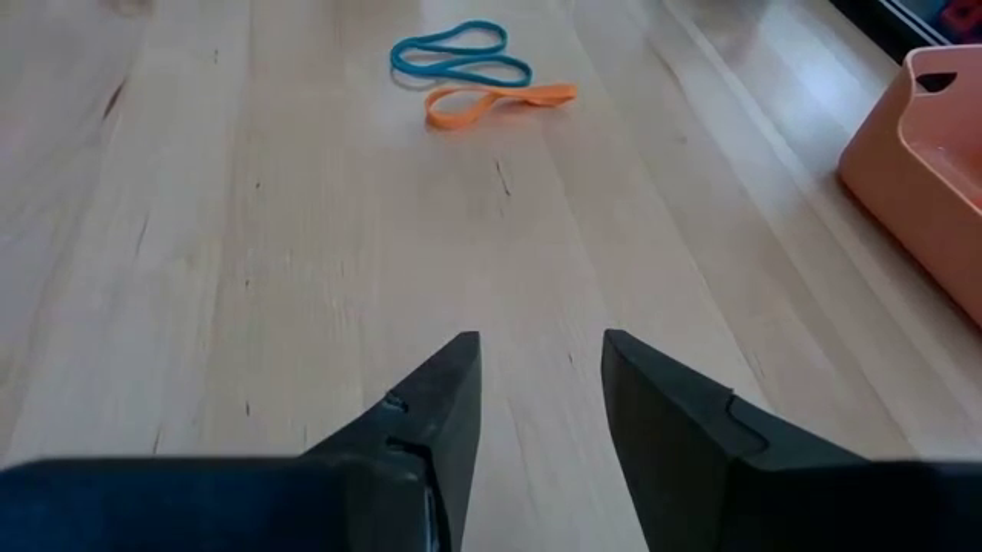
Which border of the image, left or right, is farther from the orange basket at (912, 158)?
a. left b. right
a.
If this image were projected onto a see-through screen, is the orange basket at (912, 158) on the left or right for viewers behind the screen?
a. right b. left
b.
